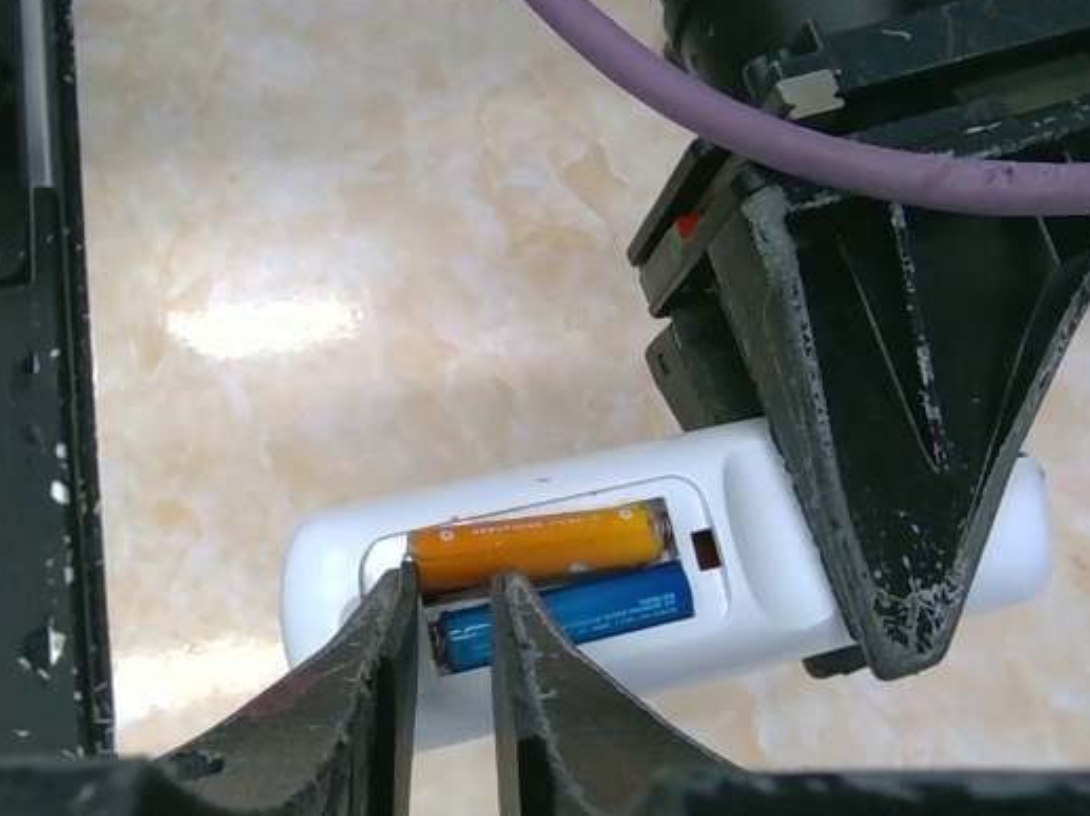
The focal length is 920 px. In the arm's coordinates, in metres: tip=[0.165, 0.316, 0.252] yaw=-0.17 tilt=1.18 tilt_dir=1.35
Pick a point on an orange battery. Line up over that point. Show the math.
Orange battery: at (587, 540)
Spot straight below the gripper: (454, 589)
Gap right in the picture ~ 0.021 m
Gap up in the picture ~ 0.009 m
Picture right, in the arm's axes = (cos(yaw), sin(yaw)) = (cos(-0.17), sin(-0.17)) = (0.986, -0.169)
Picture up, in the arm's axes = (-sin(yaw), cos(yaw)) = (0.169, 0.986)
Move = gap right * picture right + gap up * picture up = 0.021 * (0.986, -0.169) + 0.009 * (0.169, 0.986) = (0.022, 0.005) m
Target = tip + move = (0.165, 0.316) + (0.022, 0.005) = (0.187, 0.321) m
Length of the move = sqrt(0.022**2 + 0.005**2) = 0.023 m
Lined up before moving (within 0.02 m)? 0.023 >= 0.02, so no
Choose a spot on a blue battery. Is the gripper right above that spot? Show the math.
Blue battery: at (637, 599)
Spot straight below the gripper: (454, 589)
Gap right in the picture ~ 0.031 m
Gap up in the picture ~ -0.001 m
Picture right, in the arm's axes = (cos(yaw), sin(yaw)) = (cos(-0.17), sin(-0.17)) = (0.986, -0.169)
Picture up, in the arm's axes = (-sin(yaw), cos(yaw)) = (0.169, 0.986)
Move = gap right * picture right + gap up * picture up = 0.031 * (0.986, -0.169) + (-0.001) * (0.169, 0.986) = (0.030, -0.006) m
Target = tip + move = (0.165, 0.316) + (0.030, -0.006) = (0.195, 0.310) m
Length of the move = sqrt(0.030**2 + (-0.006)**2) = 0.031 m
Lined up (within 0.02 m)? 0.031 >= 0.02, so no
